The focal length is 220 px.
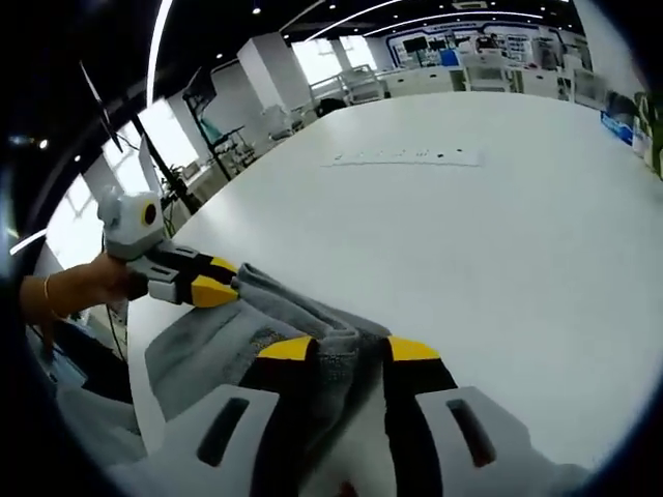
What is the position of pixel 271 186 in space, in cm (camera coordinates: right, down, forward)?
(-15.0, -11.5, 43.9)

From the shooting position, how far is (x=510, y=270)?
0.426 ft

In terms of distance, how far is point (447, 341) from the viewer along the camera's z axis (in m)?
0.119

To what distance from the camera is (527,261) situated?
12.7 centimetres

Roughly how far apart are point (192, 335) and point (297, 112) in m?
3.941

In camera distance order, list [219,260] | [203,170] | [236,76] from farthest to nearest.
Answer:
[236,76], [203,170], [219,260]

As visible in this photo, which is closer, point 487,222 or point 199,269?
point 487,222

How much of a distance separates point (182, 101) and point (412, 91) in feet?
14.947

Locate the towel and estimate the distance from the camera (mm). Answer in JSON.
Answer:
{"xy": [219, 337], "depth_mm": 164}

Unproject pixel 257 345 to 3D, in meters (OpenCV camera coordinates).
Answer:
(-0.067, 0.081, 0.148)

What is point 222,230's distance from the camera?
38.5cm

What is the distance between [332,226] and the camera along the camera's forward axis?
25.2cm

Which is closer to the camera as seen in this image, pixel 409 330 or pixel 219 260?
pixel 409 330

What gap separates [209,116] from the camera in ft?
11.488

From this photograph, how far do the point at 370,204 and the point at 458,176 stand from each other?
11.6 cm

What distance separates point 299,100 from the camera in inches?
146.44

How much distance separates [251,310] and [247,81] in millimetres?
5602

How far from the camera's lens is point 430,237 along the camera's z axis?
0.608 feet
